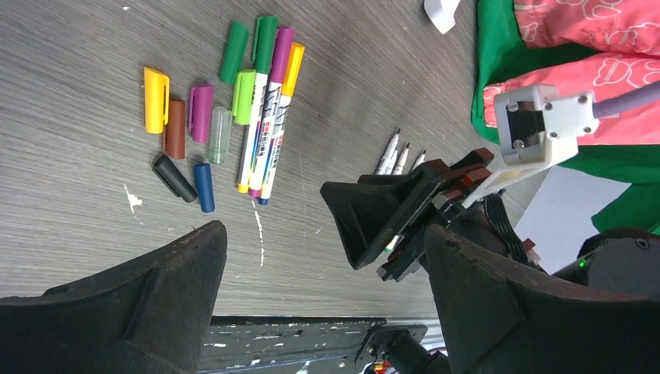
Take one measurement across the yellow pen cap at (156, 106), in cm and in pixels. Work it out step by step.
Actual size ~ 4.1 cm
Edge pixels: (156, 70), (156, 133)
Size in pixels = 133 - 70 = 63 px
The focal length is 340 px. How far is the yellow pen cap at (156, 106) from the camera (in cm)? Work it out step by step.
Depth = focal length * actual size / size in pixels = 340 * 4.1 / 63 = 22.1 cm
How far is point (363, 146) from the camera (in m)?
0.365
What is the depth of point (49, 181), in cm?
20.9
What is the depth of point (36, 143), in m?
0.198
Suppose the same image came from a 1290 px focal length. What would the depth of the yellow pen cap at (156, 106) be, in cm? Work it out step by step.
Depth = focal length * actual size / size in pixels = 1290 * 4.1 / 63 = 84.0 cm
